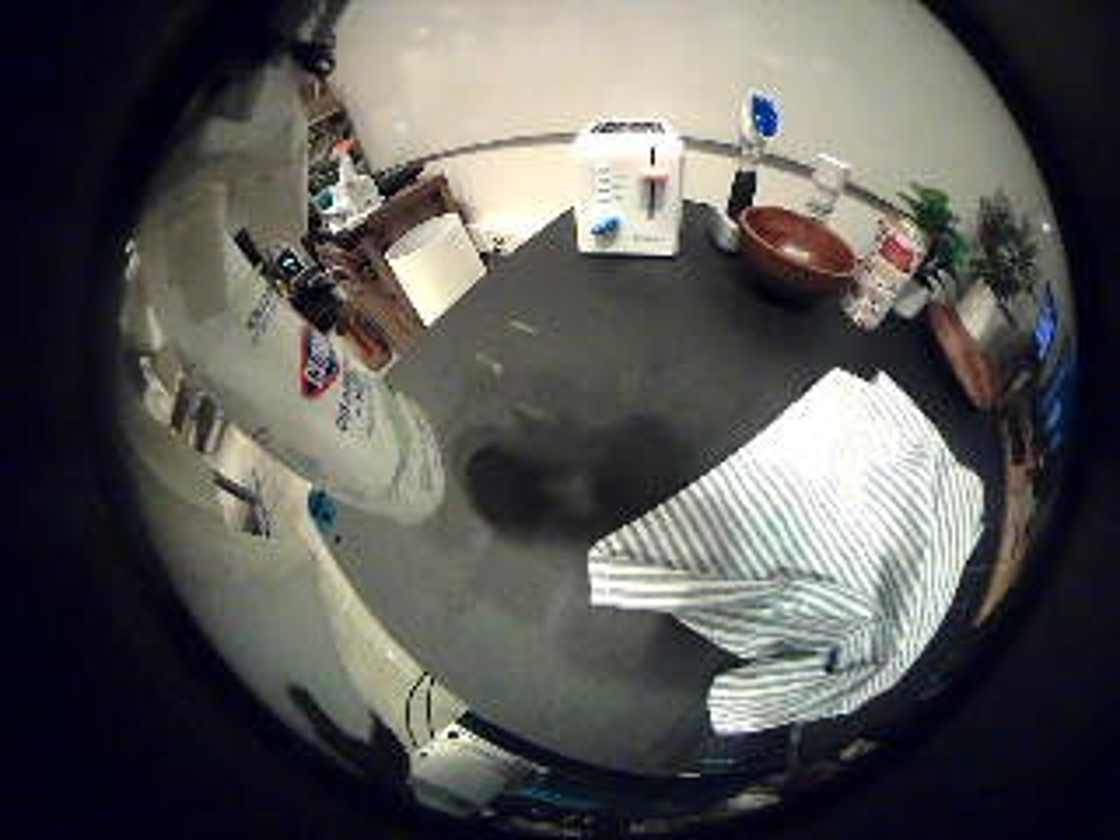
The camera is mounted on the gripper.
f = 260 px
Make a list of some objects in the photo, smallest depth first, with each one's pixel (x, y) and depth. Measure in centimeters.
- white toaster: [628, 173], 30.6 cm
- brown wooden bowl: [796, 257], 35.4 cm
- white paper towel roll: [435, 260], 71.4 cm
- brown wooden box: [400, 211], 73.3 cm

